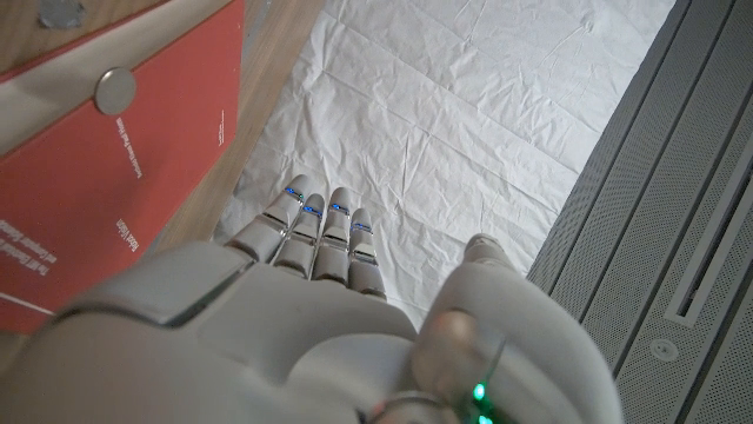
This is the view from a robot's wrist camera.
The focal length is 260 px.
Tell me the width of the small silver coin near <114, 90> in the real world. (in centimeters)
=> about 2.4 cm
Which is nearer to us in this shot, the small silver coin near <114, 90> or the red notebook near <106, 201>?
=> the small silver coin
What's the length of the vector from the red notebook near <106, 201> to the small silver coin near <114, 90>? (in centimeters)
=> about 7.2 cm
